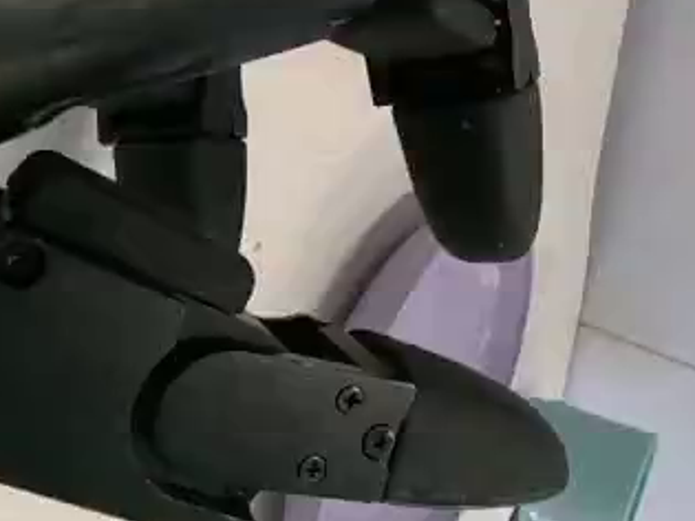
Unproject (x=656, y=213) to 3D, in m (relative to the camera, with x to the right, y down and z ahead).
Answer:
(0.220, -0.034, 0.607)

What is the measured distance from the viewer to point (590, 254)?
655 millimetres

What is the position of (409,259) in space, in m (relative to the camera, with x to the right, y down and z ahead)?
(0.022, -0.001, 0.313)

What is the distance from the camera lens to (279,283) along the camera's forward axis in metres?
0.284

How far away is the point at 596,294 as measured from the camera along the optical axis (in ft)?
2.193

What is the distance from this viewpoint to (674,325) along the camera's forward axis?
0.639 meters

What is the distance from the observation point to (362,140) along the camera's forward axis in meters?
0.301

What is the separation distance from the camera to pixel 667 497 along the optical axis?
0.711 metres

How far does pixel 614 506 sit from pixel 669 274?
186 millimetres

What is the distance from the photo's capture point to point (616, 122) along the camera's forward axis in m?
0.595

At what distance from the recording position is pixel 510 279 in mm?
417

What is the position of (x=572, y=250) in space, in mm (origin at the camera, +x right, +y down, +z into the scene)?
(156, -7, 596)

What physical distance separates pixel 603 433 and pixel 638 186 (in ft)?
0.588

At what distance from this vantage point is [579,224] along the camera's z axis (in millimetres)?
584
